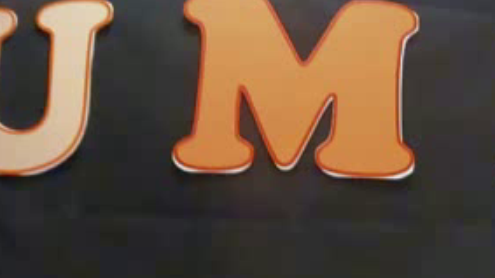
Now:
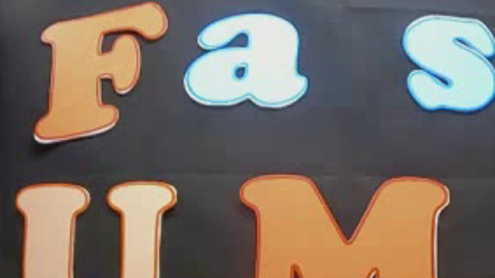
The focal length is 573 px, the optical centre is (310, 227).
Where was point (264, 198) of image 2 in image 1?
[211, 13]
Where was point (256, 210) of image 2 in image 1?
[201, 26]
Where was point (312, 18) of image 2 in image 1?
out of view
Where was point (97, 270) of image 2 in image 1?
[21, 97]
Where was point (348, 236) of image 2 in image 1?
[304, 58]
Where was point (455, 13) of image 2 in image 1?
out of view
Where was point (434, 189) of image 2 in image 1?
[402, 14]
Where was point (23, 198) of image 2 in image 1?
out of view
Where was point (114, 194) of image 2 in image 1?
[44, 15]
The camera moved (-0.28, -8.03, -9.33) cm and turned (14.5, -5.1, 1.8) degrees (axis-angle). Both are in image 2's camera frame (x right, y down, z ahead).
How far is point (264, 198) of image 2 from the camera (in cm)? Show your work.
Same point in image 1: (211, 13)
Lens distortion: too large to triangulate
Depth by eye ≈ 91.4 cm
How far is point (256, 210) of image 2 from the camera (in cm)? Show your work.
Same point in image 1: (201, 26)
Lens distortion: too large to triangulate
Depth by eye ≈ 90.9 cm
